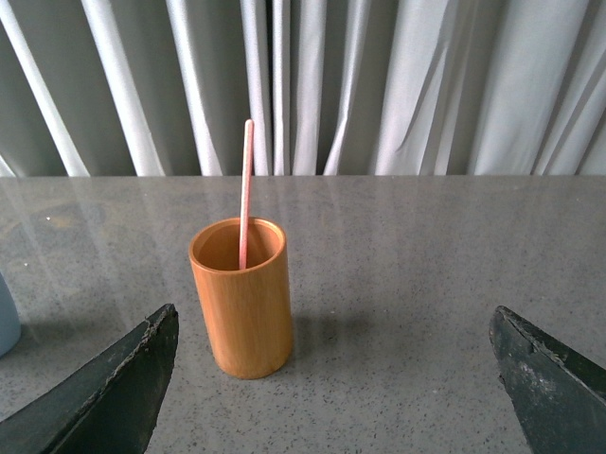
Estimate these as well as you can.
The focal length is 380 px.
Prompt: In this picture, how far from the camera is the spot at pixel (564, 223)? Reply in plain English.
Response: I'd estimate 56.0 cm.

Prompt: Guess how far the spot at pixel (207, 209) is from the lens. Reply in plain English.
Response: The spot at pixel (207, 209) sits about 61.5 cm away.

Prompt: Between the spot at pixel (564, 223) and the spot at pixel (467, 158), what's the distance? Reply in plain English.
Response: It's about 21.1 cm.

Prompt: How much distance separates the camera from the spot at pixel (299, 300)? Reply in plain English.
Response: That's 43.8 cm.

